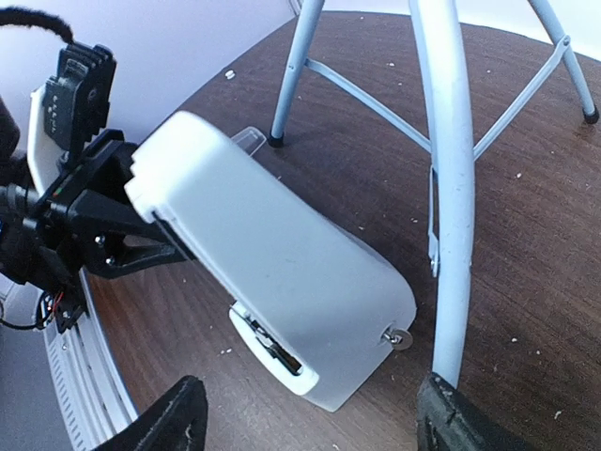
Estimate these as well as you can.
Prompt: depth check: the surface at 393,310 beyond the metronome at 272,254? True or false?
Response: true

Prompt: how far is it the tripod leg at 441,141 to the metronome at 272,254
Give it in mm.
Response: approximately 68 millimeters

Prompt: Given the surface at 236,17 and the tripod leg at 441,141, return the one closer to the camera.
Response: the tripod leg at 441,141

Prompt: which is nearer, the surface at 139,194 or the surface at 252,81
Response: the surface at 139,194

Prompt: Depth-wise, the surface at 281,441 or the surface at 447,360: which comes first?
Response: the surface at 447,360

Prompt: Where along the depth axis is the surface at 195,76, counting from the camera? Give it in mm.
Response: approximately 621 millimeters

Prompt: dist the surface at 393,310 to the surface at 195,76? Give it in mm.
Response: approximately 646 millimeters

